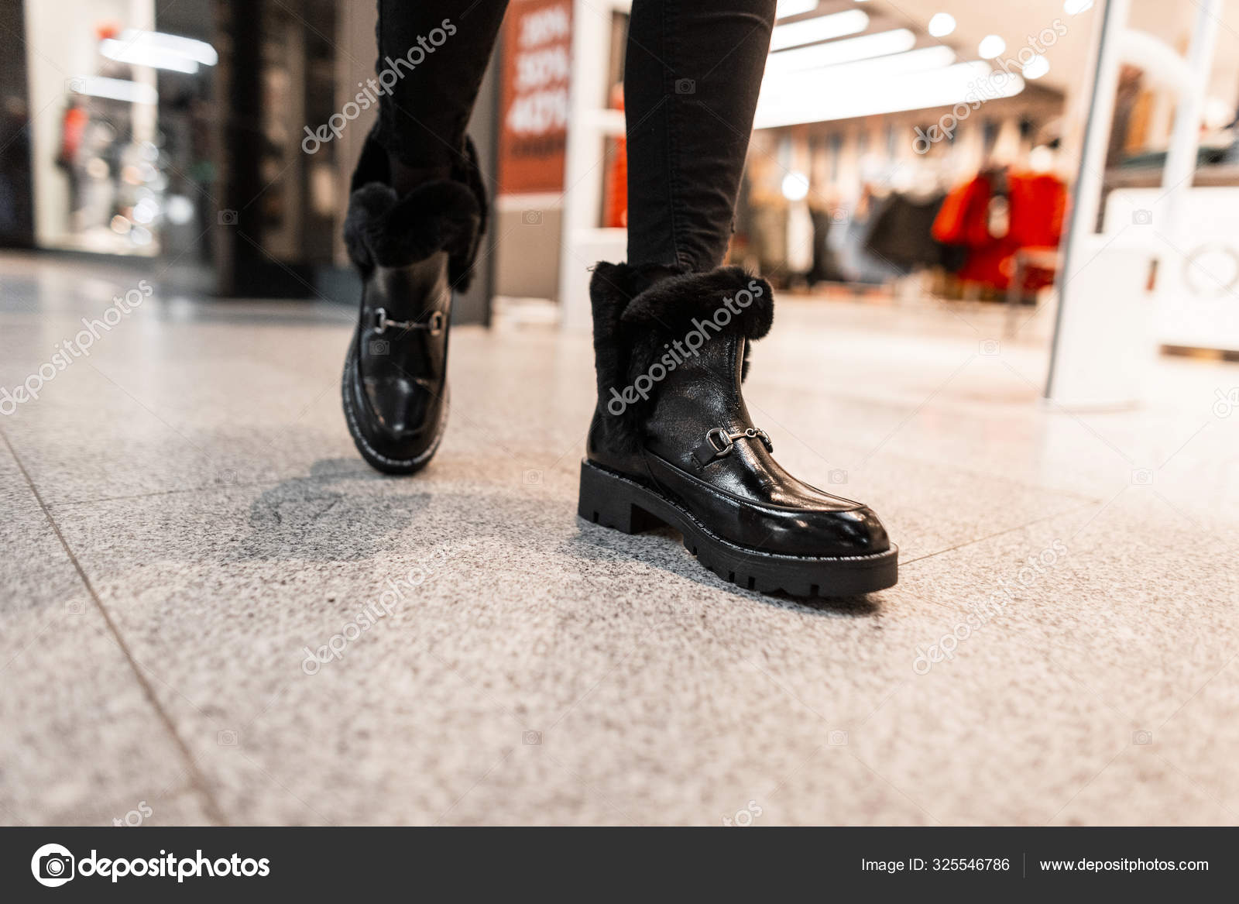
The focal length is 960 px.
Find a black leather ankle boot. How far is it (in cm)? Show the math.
Location: (406, 307)
Endpoints: (388, 472), (418, 186)
Size in pixels = √((418 − 388)² + (472 − 186)²) = 288 px
True size ≈ 26.2 cm
Depth = focal length × true size ÷ size in pixels = 960 × 26.2 ÷ 288 = 87.3 cm
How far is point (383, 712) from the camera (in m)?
0.48
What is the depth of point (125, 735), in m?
0.46
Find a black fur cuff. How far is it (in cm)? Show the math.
Location: (662, 321)
Endpoints: (595, 359), (759, 276)
Size in pixels = √((759 − 595)² + (359 − 276)²) = 184 px
True size ≈ 13.8 cm
Depth = focal length × true size ÷ size in pixels = 960 × 13.8 ÷ 184 = 72.0 cm
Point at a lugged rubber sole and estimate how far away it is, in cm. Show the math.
Location: (726, 555)
Endpoints: (580, 495), (892, 584)
Size in pixels = √((892 − 580)² + (584 − 495)²) = 324 px
True size ≈ 22.3 cm
Depth = focal length × true size ÷ size in pixels = 960 × 22.3 ÷ 324 = 66.1 cm
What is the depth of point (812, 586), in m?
0.62
